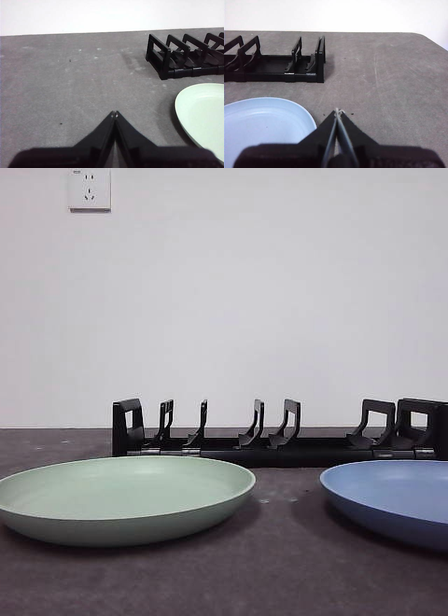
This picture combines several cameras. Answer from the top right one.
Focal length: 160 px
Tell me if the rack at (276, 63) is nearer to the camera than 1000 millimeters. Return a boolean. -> true
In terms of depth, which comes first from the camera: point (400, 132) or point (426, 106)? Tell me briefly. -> Should be point (400, 132).
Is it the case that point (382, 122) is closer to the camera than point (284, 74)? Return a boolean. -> true
